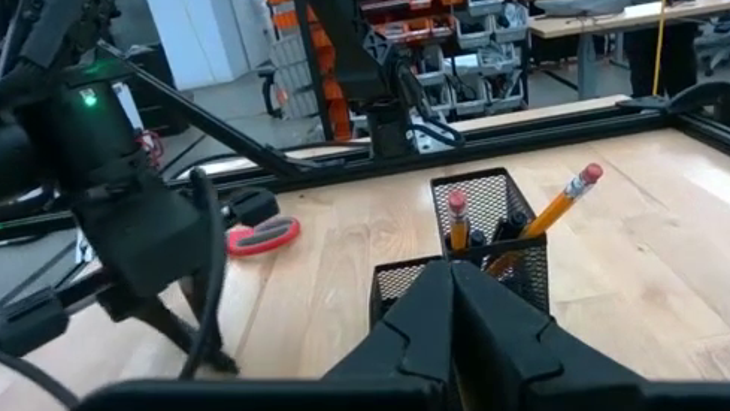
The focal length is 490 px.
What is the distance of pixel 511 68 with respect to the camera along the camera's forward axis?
2.014 m

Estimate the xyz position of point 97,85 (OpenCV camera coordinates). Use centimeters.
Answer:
(-15.1, -6.8, 28.5)

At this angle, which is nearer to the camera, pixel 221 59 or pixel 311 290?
pixel 311 290

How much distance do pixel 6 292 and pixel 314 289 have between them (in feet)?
7.874

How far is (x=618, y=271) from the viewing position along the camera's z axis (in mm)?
356

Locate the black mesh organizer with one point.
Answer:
(479, 232)

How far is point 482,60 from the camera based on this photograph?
2.007 metres

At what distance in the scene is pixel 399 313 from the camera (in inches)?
3.09

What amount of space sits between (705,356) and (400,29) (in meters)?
1.959

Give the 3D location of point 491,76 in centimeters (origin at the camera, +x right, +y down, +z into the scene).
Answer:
(55.0, -55.5, 205.9)

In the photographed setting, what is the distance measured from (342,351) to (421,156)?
329mm

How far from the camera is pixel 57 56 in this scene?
0.865ft

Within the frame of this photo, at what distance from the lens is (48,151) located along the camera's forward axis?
0.898 ft

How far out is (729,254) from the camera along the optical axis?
0.344 meters

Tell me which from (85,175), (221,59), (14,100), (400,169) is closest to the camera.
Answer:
(14,100)

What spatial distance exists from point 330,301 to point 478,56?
1831 millimetres

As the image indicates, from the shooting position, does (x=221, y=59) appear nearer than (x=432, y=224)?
No

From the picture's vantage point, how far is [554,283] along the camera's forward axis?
0.359 m
